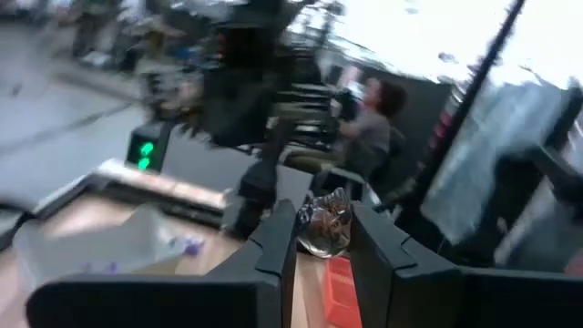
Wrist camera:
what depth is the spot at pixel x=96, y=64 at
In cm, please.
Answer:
Somewhere near 482.0 centimetres.
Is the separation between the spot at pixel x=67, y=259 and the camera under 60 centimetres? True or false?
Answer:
True.
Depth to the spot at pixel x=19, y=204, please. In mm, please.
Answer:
486 millimetres, roughly.
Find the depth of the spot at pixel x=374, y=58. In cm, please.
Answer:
That's 462.3 centimetres.
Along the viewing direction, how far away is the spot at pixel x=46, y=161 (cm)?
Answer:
Approximately 220.1 centimetres.
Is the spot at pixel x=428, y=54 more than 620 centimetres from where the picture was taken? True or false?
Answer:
False.
